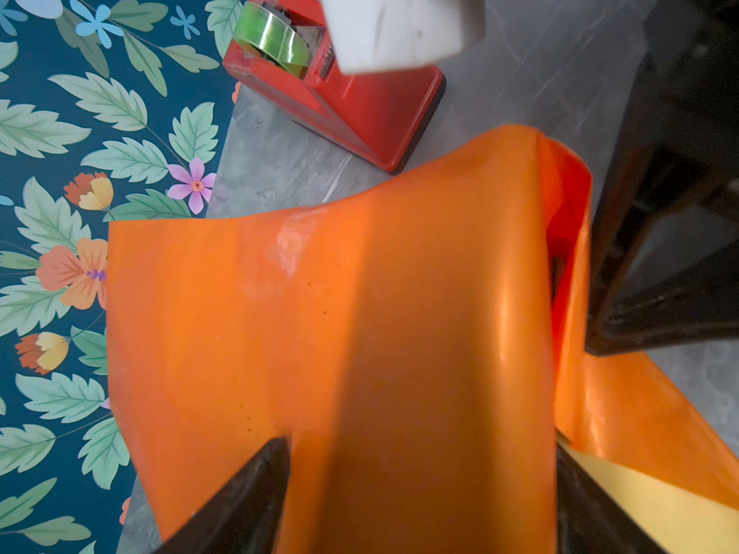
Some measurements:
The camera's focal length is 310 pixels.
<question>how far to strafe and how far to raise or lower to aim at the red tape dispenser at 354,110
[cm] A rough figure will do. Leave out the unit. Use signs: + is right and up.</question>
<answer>-3, 9</answer>
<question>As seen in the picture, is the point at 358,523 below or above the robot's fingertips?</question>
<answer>below</answer>
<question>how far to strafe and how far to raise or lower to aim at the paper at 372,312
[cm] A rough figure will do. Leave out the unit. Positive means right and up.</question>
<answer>-1, 4</answer>
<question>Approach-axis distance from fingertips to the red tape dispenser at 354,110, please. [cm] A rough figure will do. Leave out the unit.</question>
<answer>12</answer>
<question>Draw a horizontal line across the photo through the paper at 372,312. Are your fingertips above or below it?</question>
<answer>below</answer>
